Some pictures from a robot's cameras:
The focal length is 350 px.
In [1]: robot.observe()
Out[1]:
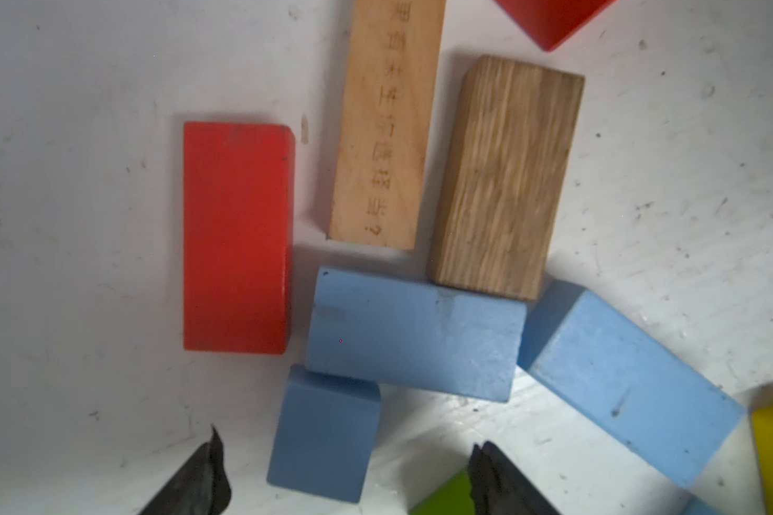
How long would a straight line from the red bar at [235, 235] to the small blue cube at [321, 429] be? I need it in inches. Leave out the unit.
2.3

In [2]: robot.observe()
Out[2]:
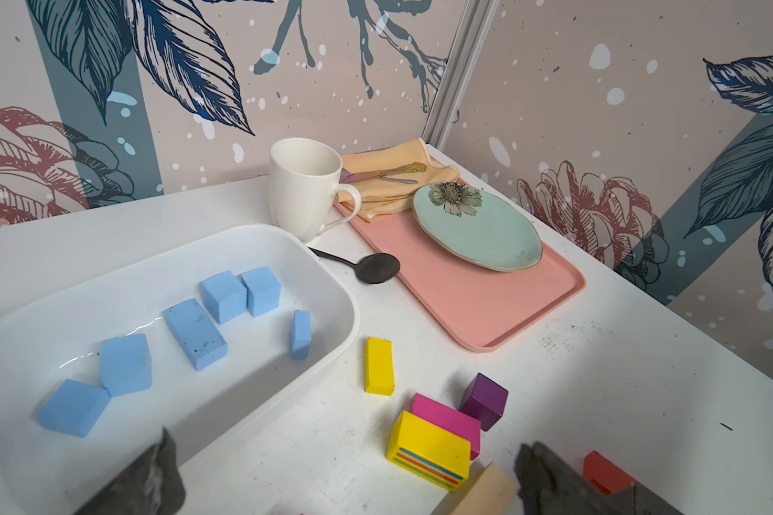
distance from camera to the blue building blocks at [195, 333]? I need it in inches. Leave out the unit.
12.2

